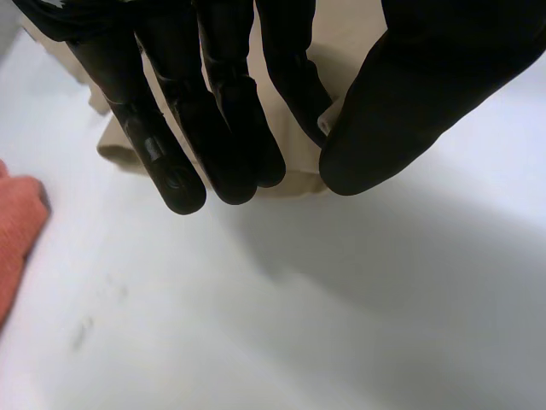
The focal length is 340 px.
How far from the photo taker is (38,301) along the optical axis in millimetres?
271

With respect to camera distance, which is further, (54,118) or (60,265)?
(54,118)

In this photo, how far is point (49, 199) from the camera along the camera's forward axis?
1.069 feet

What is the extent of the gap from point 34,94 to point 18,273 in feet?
0.878

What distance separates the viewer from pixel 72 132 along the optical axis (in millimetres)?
354

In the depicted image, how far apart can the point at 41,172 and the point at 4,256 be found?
3.92 inches

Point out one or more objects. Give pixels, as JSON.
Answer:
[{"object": "tan cloth", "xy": [350, 35]}]

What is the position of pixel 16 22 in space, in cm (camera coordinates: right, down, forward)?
(-45.7, -32.9, 59.2)

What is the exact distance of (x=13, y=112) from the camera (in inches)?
17.82

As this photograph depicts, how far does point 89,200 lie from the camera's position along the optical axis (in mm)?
298

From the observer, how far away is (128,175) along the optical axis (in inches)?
11.34

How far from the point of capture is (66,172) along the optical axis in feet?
1.085

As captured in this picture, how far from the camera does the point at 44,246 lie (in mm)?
300

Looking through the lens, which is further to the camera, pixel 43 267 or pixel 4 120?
pixel 4 120

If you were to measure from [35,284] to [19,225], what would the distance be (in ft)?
0.209

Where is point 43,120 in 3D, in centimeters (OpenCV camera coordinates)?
(-27.5, -10.5, 39.7)

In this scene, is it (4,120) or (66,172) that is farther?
(4,120)

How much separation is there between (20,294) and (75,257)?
0.190ft
